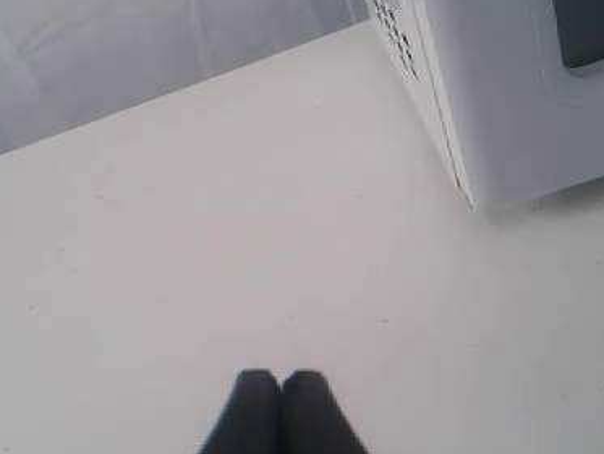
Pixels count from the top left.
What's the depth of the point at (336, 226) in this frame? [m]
0.435 m.
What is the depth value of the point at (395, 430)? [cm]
30.5 cm.
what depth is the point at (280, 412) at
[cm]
10.1 cm.
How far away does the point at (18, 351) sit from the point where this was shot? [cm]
42.8 cm.
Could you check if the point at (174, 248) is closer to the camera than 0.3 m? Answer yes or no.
No.
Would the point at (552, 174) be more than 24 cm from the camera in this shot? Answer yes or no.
Yes.
